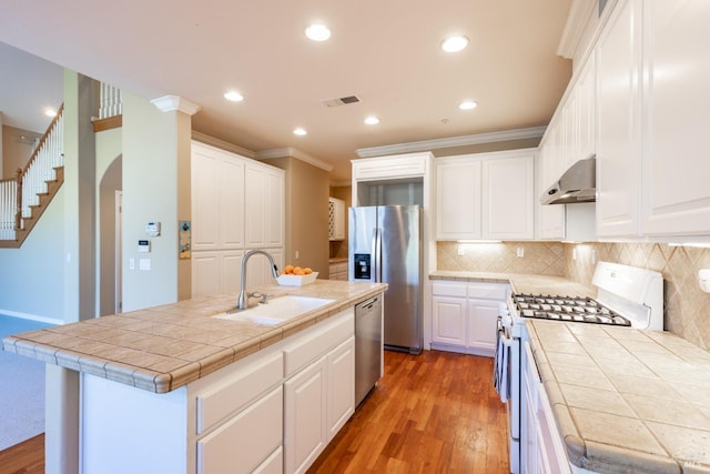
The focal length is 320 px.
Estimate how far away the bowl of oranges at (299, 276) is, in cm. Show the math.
Edges: (275, 278), (316, 278)
Actual size ≈ 33.7 cm
Size in pixels = 316 - 275 = 41 px
Distance = focal length · actual size / size in pixels = 320 · 33.7 / 41 = 263.0 cm
